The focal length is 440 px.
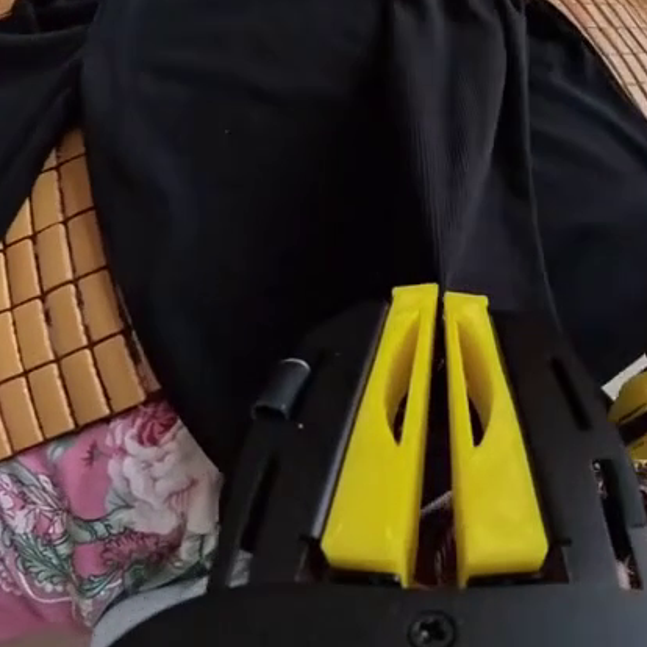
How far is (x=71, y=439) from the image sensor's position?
242mm

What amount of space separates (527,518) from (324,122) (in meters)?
0.261

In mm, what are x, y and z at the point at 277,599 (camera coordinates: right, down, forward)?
(-8, 38, 55)

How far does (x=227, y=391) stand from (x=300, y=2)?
28.3cm

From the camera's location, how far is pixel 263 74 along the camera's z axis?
10.64 inches

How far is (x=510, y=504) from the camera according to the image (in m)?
0.065

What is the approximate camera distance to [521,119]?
27.4 cm

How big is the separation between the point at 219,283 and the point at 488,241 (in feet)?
0.544

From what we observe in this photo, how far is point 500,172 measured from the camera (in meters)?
0.271

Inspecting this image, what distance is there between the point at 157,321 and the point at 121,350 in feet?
0.100

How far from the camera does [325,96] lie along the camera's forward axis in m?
0.270

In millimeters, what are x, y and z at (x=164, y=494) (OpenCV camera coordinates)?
(-93, 96, 239)

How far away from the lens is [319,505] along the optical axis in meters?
0.071

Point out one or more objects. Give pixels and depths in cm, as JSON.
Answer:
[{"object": "black long sleeve", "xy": [288, 71], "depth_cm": 27.2}]

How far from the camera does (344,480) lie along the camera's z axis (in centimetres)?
7.5
